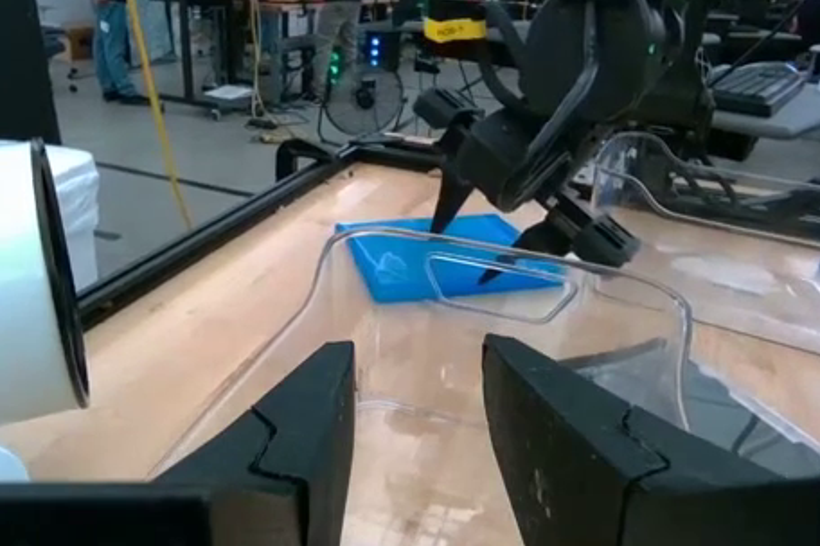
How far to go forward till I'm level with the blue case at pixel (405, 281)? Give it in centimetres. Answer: Approximately 33.1 cm.
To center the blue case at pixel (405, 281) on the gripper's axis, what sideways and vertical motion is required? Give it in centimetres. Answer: Right 2.4 cm / down 12.6 cm.
